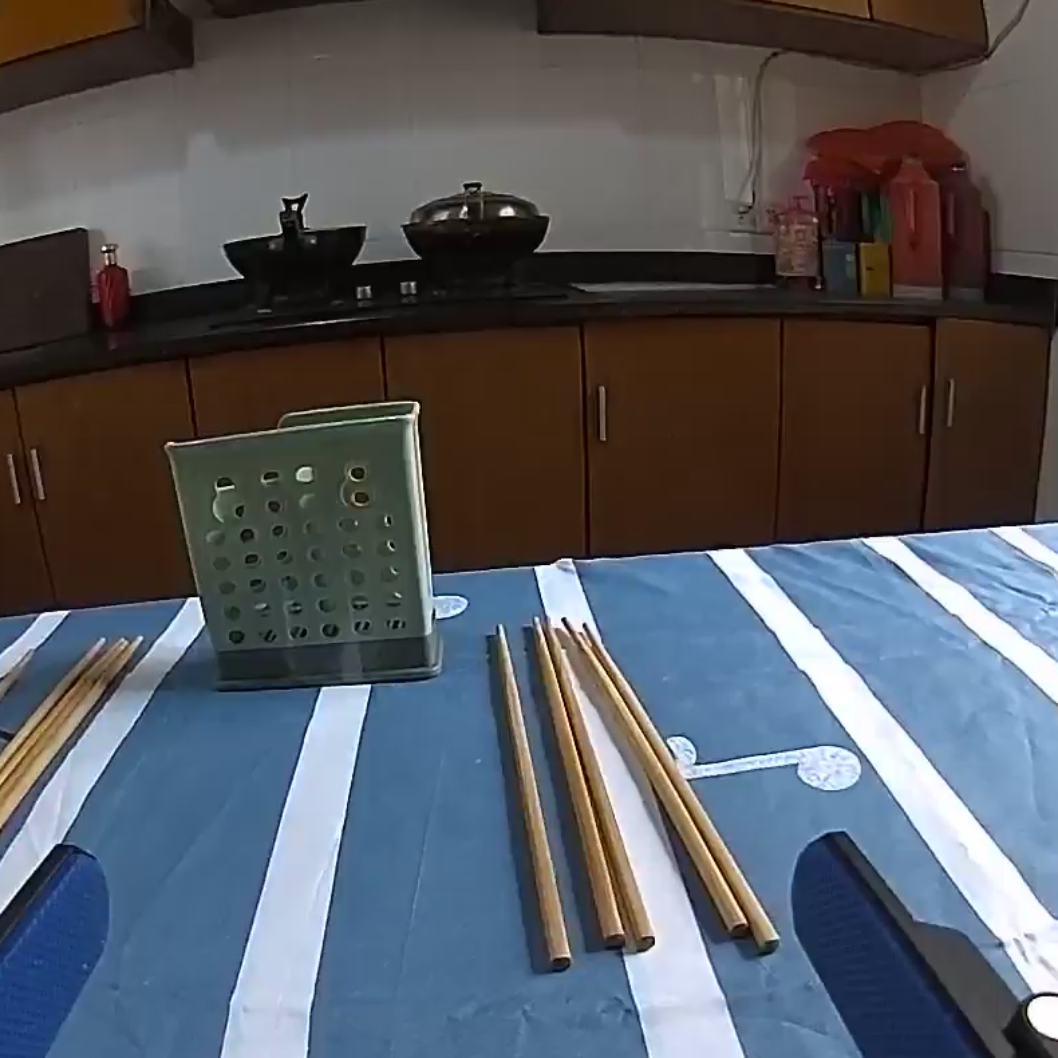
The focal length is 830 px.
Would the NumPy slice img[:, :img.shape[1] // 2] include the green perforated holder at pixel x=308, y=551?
yes
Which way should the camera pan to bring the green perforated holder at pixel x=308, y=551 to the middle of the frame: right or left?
left
